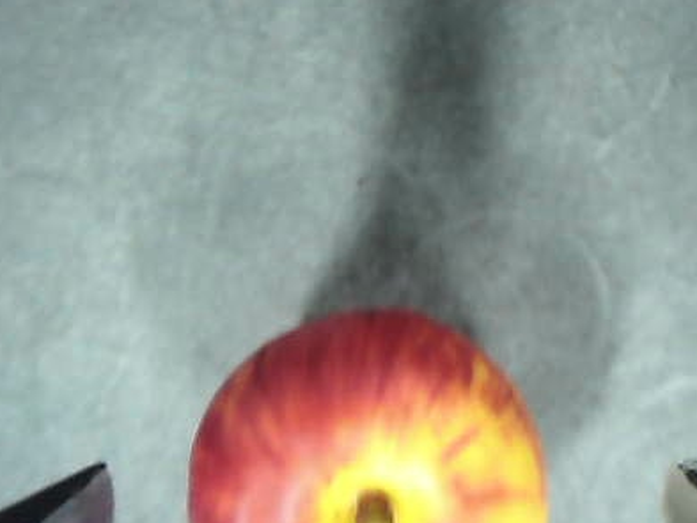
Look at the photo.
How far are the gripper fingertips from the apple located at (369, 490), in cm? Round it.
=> 2 cm
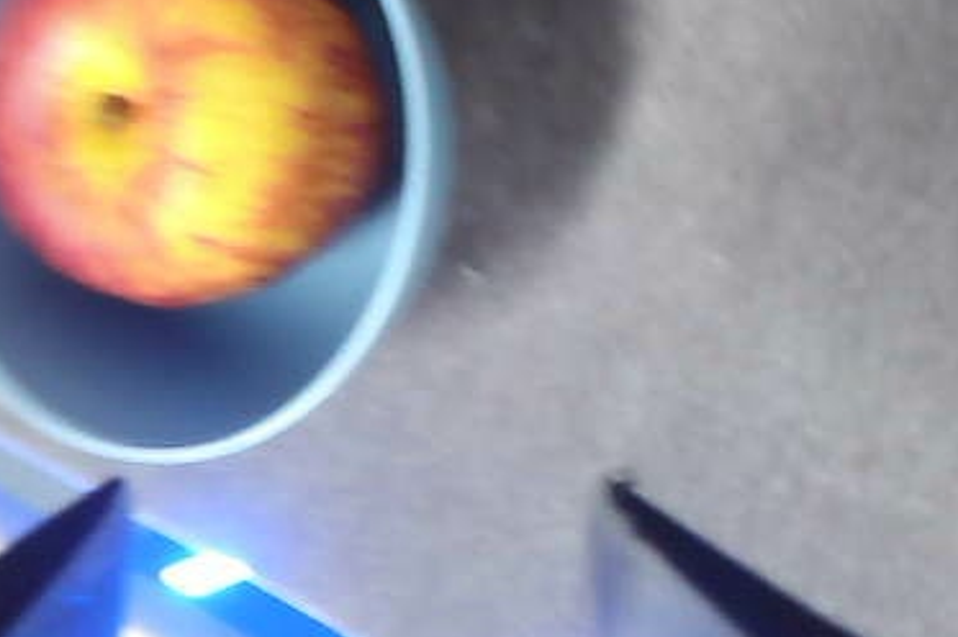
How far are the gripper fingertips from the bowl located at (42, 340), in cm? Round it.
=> 13 cm
